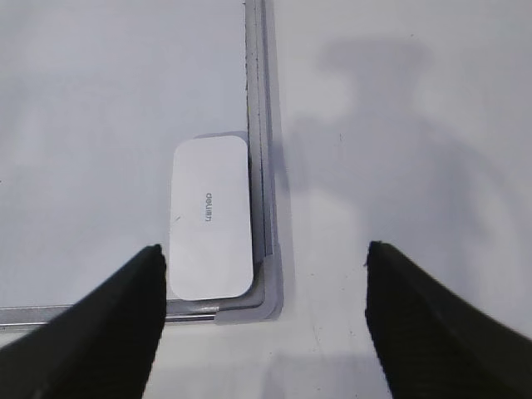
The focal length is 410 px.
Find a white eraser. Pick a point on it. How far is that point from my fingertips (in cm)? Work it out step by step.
Where the fingertips would meet: pixel (263, 269), depth ≈ 12.1 cm
White eraser: pixel (211, 253), depth ≈ 29.2 cm
Forward = object depth - fingertip depth = 29.2 - 12.1 = 17.1 cm
Right of the fingertips ≈ -3.9 cm
Down from the fingertips ≈ 2.4 cm
Straight-line distance = √(forward² + right² + down²) = √(17.1² + (-3.9)² + 2.4²) = 17.7 cm
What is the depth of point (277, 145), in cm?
37.0
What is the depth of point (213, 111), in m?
0.382
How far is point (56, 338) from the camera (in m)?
0.074
